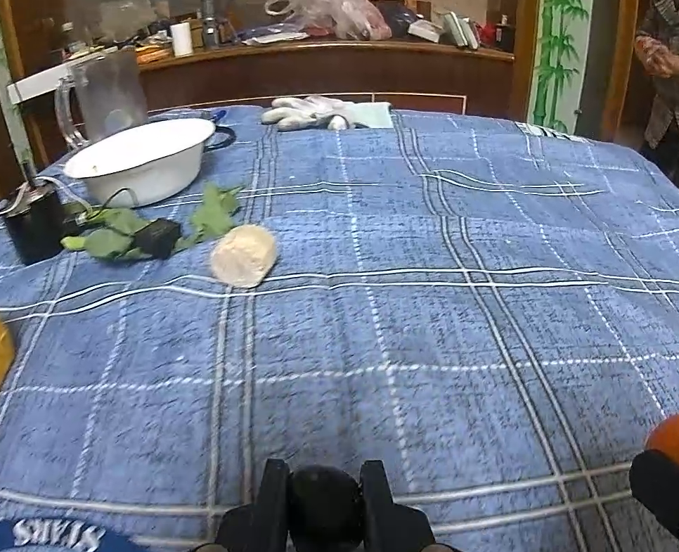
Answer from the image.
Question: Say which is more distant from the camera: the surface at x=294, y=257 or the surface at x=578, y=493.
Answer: The surface at x=294, y=257.

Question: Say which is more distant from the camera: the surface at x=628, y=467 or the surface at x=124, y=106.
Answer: The surface at x=124, y=106.

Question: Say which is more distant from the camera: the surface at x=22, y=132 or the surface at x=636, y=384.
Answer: The surface at x=22, y=132.

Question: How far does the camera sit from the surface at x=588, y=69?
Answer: 85 centimeters.

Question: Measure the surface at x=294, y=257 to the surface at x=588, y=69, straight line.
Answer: 100 centimeters.

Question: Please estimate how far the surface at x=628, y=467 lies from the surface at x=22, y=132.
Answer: 149 centimeters.

